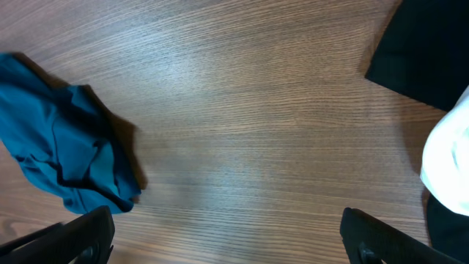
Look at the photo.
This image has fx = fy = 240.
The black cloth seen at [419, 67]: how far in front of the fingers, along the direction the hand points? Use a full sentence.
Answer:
Along the tool axis, the black cloth seen at [419, 67] sits beyond the tool tip by 144 millimetres.
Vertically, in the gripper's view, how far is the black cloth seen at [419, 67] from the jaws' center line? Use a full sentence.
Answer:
Seen from the wrist camera, the black cloth seen at [419, 67] sits off the gripper axis vertically, at 36 millimetres up.
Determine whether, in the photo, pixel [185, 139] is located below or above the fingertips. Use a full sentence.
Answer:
Pixel [185, 139] appears above the fingertips in the photo.
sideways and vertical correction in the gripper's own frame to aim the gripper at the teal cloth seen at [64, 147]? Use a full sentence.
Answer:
The alignment correction needed for the teal cloth seen at [64, 147] in the tool frame is 254 millimetres left and 97 millimetres down.
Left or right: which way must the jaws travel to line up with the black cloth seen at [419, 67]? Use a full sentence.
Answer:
Relative to the gripper, the black cloth seen at [419, 67] is on the right.
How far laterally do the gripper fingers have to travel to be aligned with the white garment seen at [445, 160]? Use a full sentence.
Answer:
The lateral move that lines the hand up with the white garment is 190 millimetres right.
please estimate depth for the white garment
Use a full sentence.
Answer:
The image puts the white garment at a depth of 210 millimetres.
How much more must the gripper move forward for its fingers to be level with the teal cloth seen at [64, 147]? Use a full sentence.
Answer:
For the fingertips to be even with the teal cloth seen at [64, 147], the arm must advance 238 millimetres.
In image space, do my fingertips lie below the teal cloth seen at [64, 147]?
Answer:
Yes.
